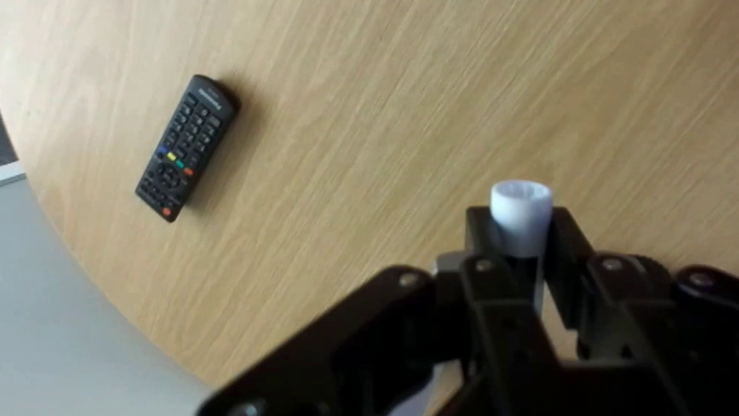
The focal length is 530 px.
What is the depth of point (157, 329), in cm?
63.7
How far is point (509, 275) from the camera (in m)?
0.124
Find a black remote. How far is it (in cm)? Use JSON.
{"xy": [206, 110], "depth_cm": 47.2}
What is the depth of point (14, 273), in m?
0.772
